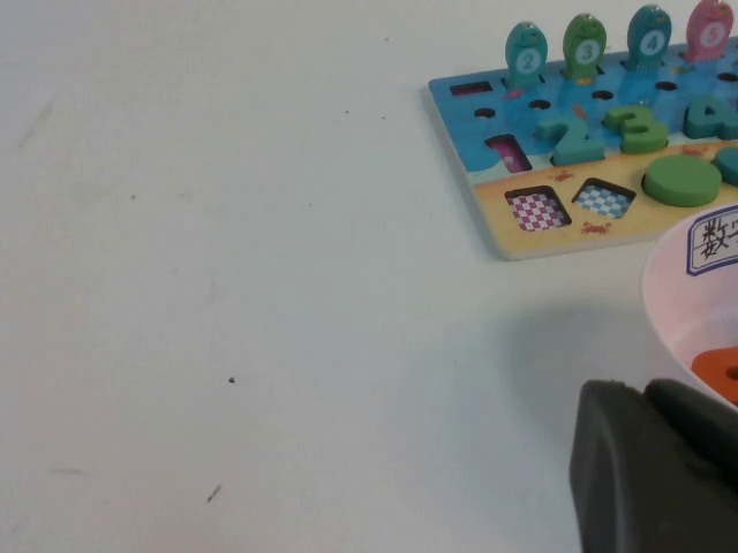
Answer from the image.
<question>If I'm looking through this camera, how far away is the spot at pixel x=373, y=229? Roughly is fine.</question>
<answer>~340 mm</answer>
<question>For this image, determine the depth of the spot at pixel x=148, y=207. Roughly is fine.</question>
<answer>~369 mm</answer>
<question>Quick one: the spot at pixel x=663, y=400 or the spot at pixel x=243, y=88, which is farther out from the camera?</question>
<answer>the spot at pixel x=243, y=88</answer>
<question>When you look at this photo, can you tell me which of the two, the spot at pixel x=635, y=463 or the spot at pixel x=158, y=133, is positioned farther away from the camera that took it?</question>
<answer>the spot at pixel x=158, y=133</answer>
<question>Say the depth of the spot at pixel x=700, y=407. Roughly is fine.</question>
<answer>~101 mm</answer>
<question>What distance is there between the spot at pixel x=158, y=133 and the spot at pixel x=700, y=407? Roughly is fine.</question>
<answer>~387 mm</answer>
